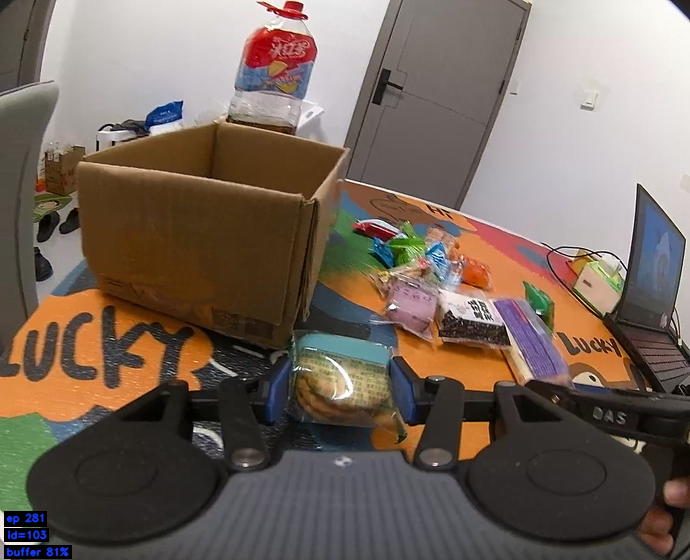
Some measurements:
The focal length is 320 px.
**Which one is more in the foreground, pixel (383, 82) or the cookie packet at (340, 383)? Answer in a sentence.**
In the depth comparison of pixel (383, 82) and the cookie packet at (340, 383), the closer one is the cookie packet at (340, 383).

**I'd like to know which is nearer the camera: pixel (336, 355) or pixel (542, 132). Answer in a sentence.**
Comparing pixel (336, 355) and pixel (542, 132), the smaller distance from the camera belongs to pixel (336, 355).

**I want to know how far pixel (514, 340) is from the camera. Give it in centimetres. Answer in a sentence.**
Along the camera's viewing axis, pixel (514, 340) is 24.2 cm out.

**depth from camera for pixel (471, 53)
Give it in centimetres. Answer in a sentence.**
Relative to the camera, pixel (471, 53) sits at a depth of 145.5 cm.

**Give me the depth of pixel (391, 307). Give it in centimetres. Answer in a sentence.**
The range from the camera to pixel (391, 307) is 24.5 cm.

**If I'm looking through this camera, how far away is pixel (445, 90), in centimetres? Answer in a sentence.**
Relative to the camera, pixel (445, 90) sits at a depth of 161.1 cm.

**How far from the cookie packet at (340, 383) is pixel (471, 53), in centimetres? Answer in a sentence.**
Between pixel (471, 53) and the cookie packet at (340, 383), the distance is 213.5 cm.

